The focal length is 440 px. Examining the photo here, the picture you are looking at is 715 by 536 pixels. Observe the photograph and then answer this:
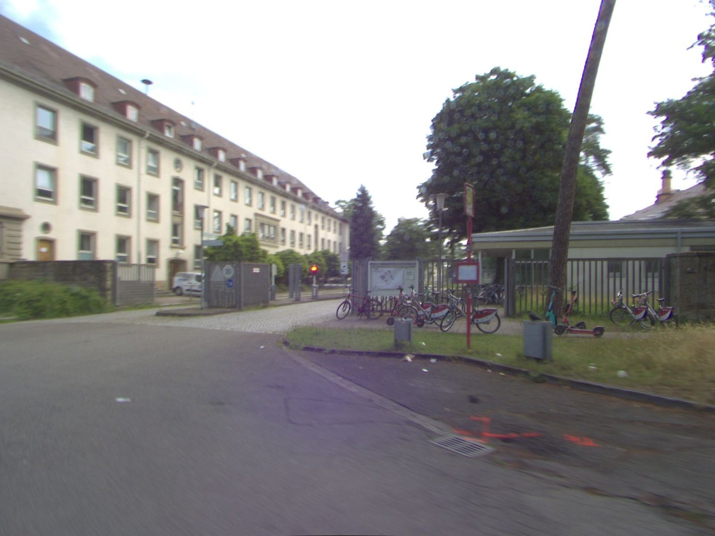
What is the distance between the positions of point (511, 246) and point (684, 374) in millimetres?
18378

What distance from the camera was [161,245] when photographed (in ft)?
115

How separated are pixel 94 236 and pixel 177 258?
8.56m

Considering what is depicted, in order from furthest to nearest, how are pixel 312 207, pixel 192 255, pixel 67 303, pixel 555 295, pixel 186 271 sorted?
pixel 312 207
pixel 192 255
pixel 186 271
pixel 67 303
pixel 555 295

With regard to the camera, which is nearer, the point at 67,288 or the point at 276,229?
the point at 67,288

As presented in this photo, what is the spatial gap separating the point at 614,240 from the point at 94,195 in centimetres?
3166

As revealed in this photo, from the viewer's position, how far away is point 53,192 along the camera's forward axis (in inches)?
1053

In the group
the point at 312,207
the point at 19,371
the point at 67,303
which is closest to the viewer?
the point at 19,371

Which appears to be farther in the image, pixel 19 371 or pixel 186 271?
pixel 186 271

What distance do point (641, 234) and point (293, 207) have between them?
44.5 m

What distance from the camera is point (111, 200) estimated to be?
30204 mm

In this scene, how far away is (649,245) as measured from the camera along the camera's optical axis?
22.7 m

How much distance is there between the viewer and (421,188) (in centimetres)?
3791

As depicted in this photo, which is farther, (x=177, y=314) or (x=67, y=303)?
(x=67, y=303)

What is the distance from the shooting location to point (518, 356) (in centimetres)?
797

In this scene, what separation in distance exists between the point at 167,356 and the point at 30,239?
2221 cm

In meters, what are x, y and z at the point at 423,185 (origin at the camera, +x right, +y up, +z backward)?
(5.64, 6.78, -37.96)

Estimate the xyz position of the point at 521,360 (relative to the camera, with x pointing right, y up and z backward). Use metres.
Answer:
(2.87, -1.57, -7.81)

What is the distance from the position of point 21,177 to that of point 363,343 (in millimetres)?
24561

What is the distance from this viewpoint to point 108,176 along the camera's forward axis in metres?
29.9

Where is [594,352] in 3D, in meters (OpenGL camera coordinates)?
(4.75, -1.64, -9.01)

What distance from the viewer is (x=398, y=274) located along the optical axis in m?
16.1

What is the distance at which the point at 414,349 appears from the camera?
9.20 m
